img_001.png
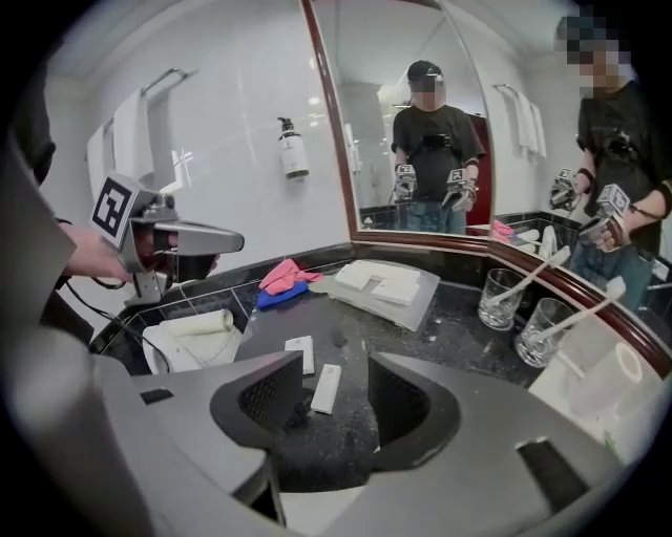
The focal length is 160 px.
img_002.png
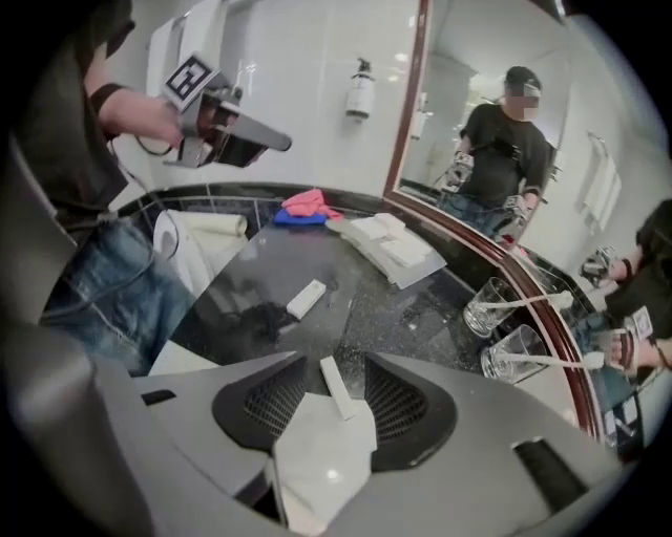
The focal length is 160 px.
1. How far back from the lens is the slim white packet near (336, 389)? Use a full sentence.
Seen from the camera, the slim white packet near (336, 389) lies at a depth of 15.5 centimeters.
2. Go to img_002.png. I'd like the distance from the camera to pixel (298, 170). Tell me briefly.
The z-distance from the camera to pixel (298, 170) is 46.7 centimeters.
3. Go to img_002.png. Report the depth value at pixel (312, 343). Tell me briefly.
The depth at pixel (312, 343) is 20.9 centimeters.
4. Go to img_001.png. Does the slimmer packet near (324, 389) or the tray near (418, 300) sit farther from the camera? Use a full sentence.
Of the slimmer packet near (324, 389) and the tray near (418, 300), the one with the larger depth is the tray.
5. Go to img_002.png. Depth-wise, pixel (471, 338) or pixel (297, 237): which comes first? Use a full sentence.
Of pixel (297, 237) and pixel (471, 338), the one nearer the lens is pixel (471, 338).
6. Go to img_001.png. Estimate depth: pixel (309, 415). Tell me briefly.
Pixel (309, 415) is at a depth of 17.5 centimeters.
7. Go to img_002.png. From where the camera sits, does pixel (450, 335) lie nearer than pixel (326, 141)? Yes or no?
yes
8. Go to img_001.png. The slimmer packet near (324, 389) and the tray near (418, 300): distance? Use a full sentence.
Measured in 3D, the distance from the slimmer packet near (324, 389) to the tray near (418, 300) is 23.8 centimeters.
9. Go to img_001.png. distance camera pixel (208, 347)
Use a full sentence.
Seen from the camera, pixel (208, 347) lies at a depth of 45.8 centimeters.
